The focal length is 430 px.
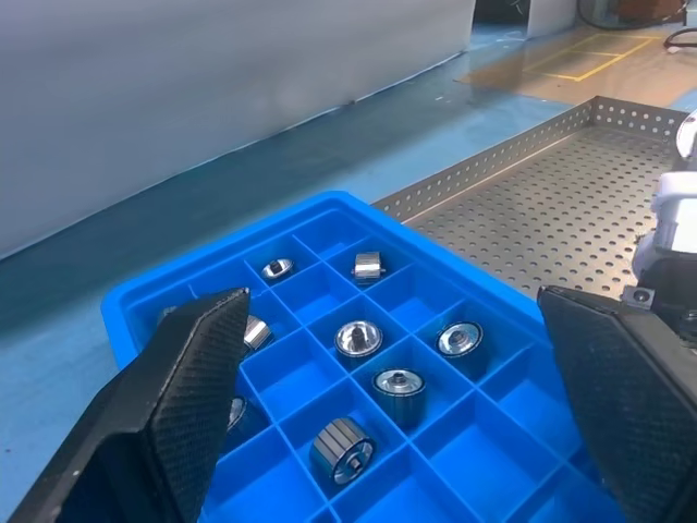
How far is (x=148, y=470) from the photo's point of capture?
0.061 meters

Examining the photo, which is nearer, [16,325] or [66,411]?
[66,411]

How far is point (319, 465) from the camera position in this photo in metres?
0.246

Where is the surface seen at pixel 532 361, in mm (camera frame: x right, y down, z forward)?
(121, 63, 279)

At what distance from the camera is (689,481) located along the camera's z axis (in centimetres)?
6.0

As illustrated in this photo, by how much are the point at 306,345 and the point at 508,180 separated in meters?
0.338

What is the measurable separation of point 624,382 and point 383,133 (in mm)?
642

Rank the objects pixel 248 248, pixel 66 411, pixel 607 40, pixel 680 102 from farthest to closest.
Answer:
pixel 607 40 → pixel 680 102 → pixel 248 248 → pixel 66 411

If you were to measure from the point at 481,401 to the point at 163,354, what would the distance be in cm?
22.7

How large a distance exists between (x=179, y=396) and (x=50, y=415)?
34.1cm

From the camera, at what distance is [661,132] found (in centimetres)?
54.0

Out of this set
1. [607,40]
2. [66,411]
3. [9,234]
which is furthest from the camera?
[607,40]

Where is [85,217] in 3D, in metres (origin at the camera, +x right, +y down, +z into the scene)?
(-0.348, -0.064, 0.561)

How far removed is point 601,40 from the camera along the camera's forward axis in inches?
36.19

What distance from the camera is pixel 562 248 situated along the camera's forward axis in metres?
0.399

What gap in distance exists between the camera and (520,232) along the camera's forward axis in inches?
16.87

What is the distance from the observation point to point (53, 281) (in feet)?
1.544

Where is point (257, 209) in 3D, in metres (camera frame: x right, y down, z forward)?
(-0.112, -0.069, 0.532)

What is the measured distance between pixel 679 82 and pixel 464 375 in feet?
2.292

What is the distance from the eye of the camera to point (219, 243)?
1.282 ft

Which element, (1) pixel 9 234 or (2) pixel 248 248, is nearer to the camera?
(2) pixel 248 248

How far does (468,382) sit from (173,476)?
22.7cm

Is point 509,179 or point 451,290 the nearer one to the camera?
point 451,290
